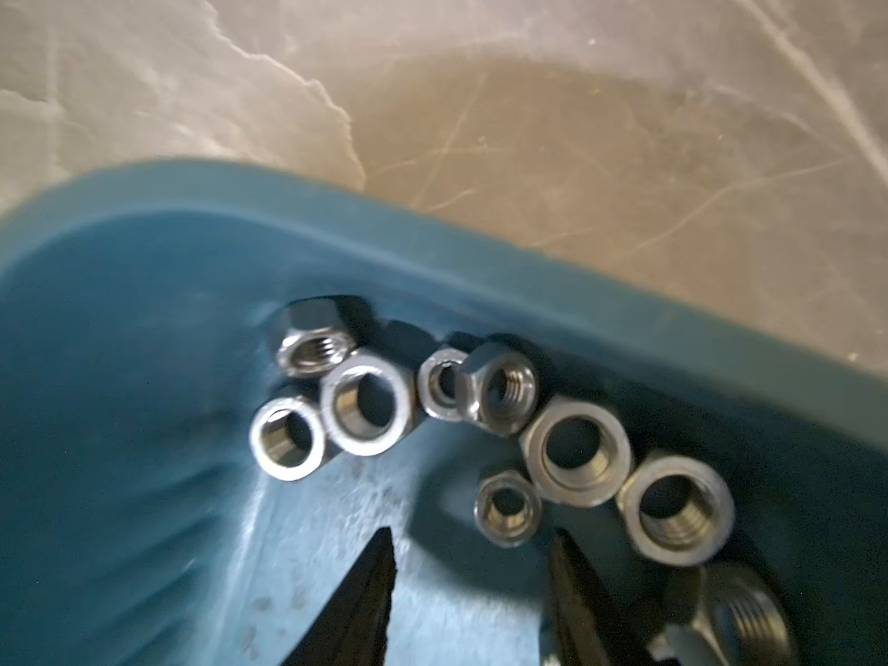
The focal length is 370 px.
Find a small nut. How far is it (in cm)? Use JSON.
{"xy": [510, 523], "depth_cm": 10.2}
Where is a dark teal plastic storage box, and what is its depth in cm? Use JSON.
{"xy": [115, 542], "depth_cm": 9.0}
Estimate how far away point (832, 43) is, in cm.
9.3
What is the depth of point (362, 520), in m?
0.11
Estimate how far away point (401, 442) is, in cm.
10.9
